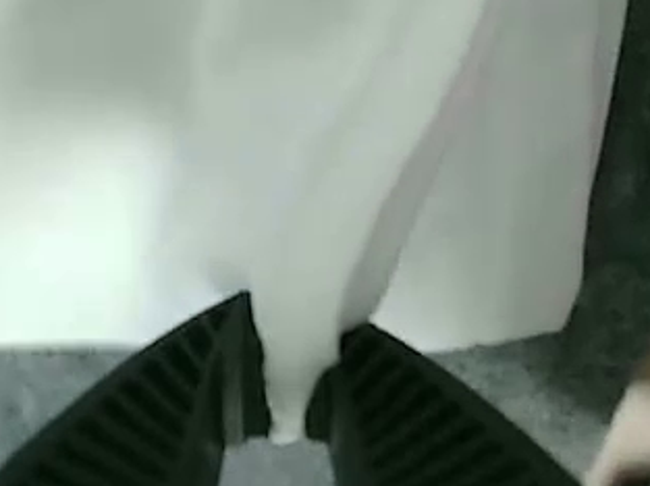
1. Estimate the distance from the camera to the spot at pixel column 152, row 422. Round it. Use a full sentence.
Looking through the camera, the spot at pixel column 152, row 422 is about 11cm away.
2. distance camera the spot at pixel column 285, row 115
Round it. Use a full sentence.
Judging by eye, the spot at pixel column 285, row 115 is 15cm from the camera.
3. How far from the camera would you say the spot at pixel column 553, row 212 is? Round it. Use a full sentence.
The scene depth at the spot at pixel column 553, row 212 is 16cm.
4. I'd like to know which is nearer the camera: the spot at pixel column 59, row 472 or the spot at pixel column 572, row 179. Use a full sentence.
The spot at pixel column 59, row 472 and the spot at pixel column 572, row 179 differ in depth, and the closer of them is the spot at pixel column 59, row 472.
